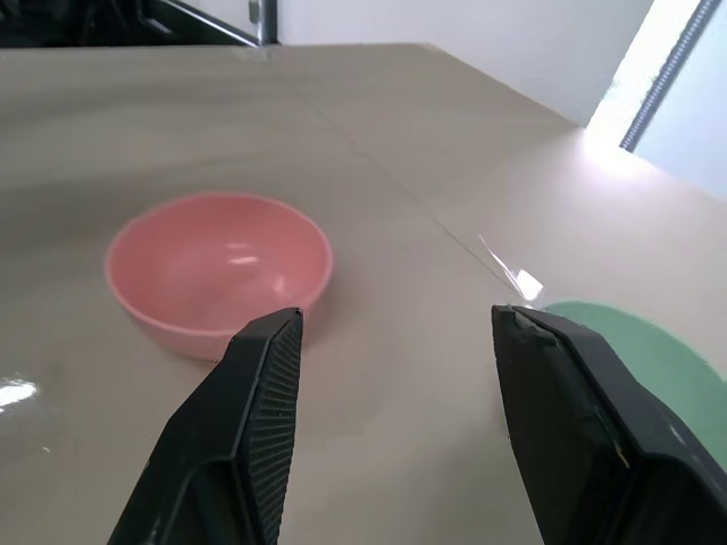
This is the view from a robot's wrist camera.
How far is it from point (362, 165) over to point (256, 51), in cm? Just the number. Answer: 36.9
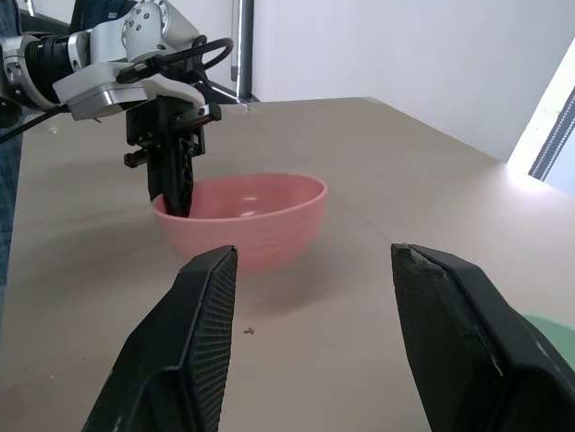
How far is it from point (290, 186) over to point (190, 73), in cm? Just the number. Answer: 13.9
